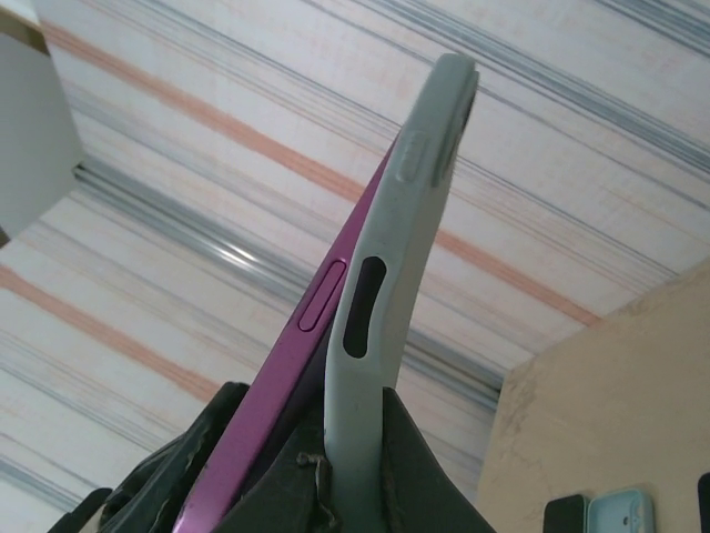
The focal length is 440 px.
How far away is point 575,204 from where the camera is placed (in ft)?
1.643

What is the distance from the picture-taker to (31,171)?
31.48 inches

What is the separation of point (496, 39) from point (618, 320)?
39.5cm

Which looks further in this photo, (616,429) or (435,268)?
(435,268)

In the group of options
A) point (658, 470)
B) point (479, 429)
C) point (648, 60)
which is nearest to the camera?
point (648, 60)

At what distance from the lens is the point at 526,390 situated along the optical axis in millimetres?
719

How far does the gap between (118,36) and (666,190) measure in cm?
71.1

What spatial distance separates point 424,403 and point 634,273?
437 millimetres

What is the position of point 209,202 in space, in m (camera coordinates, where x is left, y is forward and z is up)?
(0.268, 0.818, 0.115)

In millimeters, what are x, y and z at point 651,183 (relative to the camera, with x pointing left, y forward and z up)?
(-308, 446, 82)

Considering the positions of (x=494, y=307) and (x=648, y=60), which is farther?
(x=494, y=307)

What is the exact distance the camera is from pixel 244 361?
787mm

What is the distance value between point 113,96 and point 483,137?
592 millimetres

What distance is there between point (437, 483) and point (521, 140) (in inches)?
18.64

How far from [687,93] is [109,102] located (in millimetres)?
786

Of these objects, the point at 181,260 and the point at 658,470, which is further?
the point at 181,260

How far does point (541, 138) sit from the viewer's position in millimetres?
460

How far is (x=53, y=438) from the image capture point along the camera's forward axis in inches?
26.09

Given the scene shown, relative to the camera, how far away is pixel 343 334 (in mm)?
81

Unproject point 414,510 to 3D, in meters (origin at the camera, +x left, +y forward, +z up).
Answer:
(-0.008, 0.057, -0.032)

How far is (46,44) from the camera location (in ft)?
2.248

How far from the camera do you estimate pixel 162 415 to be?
713mm

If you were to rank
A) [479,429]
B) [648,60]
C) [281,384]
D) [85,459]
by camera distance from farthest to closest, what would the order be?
[479,429] > [85,459] > [648,60] > [281,384]
